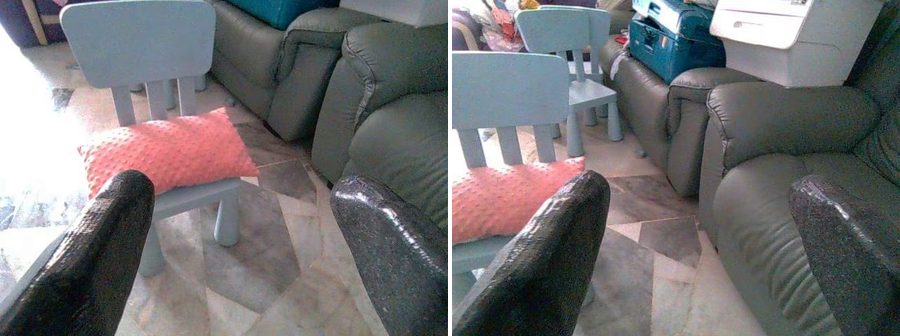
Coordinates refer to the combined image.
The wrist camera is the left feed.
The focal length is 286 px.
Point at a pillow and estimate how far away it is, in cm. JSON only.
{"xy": [163, 150], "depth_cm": 70.7}
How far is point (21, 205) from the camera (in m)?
1.024
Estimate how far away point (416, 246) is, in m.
0.064
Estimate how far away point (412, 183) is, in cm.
75.8
